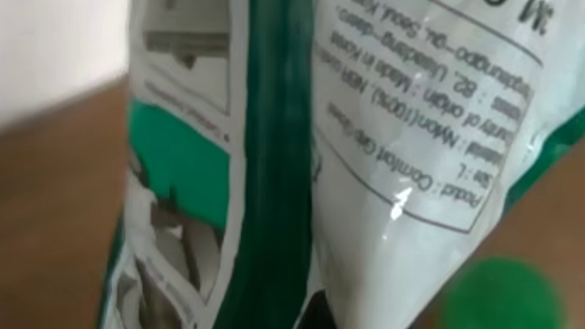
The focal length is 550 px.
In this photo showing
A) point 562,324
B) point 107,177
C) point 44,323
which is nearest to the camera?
point 562,324

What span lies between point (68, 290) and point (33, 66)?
0.188 metres

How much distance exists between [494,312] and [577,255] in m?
0.126

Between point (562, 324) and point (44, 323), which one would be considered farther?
point (44, 323)

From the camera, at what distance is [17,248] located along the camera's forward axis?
477mm

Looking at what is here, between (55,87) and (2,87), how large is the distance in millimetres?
40

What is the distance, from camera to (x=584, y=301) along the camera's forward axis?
363 mm

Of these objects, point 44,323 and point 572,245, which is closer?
point 572,245

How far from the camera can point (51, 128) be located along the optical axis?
0.528m

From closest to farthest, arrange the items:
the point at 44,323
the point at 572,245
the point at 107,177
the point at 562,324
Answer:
the point at 562,324 < the point at 572,245 < the point at 44,323 < the point at 107,177

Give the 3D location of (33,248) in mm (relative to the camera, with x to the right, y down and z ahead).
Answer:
(-205, 66, 474)

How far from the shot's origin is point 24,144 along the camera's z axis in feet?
1.726

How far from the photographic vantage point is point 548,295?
29.2 cm

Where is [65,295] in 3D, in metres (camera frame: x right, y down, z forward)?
(-0.170, 0.099, 0.448)

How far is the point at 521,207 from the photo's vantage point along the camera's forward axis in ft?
1.321

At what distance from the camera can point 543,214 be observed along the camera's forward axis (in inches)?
15.57

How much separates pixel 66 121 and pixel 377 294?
50.5 centimetres

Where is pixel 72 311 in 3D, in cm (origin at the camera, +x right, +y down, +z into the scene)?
(-16.2, 10.9, 44.2)

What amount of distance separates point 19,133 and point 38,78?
0.211 ft

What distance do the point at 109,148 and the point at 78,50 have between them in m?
0.088

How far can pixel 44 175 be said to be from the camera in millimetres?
505

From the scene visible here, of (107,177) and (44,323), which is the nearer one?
(44,323)

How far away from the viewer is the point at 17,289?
1.509ft
